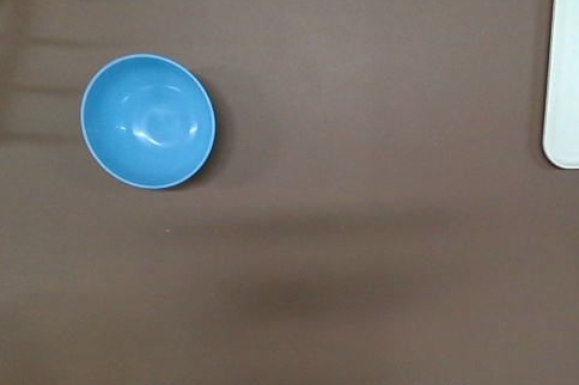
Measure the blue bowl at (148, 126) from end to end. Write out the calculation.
Actual size: about 13.5 cm
Edges: (148, 54), (148, 187)
Apparent size = 187 - 54 = 133 px
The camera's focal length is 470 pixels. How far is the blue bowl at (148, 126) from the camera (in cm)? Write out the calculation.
Distance from the camera = focal length * actual size / apparent size = 470 * 13.5 / 133 = 47.7 cm
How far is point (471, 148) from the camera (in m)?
0.540
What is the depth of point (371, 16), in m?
0.504
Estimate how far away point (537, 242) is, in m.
0.568
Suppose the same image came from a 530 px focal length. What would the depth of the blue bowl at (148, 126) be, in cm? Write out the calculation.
Distance from the camera = focal length * actual size / apparent size = 530 * 13.5 / 133 = 53.8 cm
